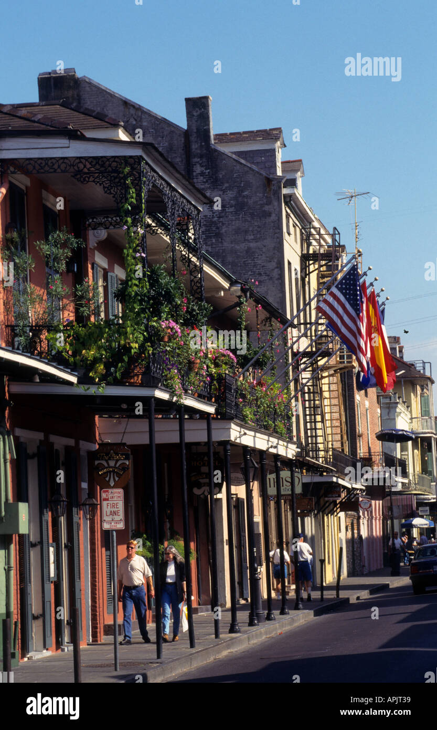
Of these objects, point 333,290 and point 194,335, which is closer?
point 194,335

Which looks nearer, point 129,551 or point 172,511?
point 129,551

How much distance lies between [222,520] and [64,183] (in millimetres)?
12674

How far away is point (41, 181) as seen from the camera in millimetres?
17125

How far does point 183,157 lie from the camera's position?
35156 millimetres

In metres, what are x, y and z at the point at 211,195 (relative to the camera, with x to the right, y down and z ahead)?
(-0.21, -5.13, 35.00)

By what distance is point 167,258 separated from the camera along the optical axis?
771 inches

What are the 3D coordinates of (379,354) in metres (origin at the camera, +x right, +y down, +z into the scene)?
(3.94, -0.25, 28.31)

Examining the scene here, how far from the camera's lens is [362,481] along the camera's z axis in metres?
48.2

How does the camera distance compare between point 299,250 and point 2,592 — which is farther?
point 299,250

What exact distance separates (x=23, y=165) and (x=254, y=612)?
952 cm

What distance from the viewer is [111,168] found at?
16.1 meters

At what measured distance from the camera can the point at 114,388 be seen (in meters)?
15.7

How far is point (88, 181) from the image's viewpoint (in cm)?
1636

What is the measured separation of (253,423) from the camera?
77.0ft

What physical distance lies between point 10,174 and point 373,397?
4678 cm

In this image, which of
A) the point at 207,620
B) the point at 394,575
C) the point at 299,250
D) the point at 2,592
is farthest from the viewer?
the point at 394,575

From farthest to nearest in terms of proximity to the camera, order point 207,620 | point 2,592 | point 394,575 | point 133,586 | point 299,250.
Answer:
1. point 394,575
2. point 299,250
3. point 207,620
4. point 133,586
5. point 2,592

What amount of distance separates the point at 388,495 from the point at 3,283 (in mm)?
49936

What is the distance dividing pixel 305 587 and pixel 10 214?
1945 cm

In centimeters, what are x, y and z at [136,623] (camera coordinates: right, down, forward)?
(-153, 479, 2145)

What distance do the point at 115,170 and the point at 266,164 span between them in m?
21.6

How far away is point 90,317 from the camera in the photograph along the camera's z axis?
59.8 ft
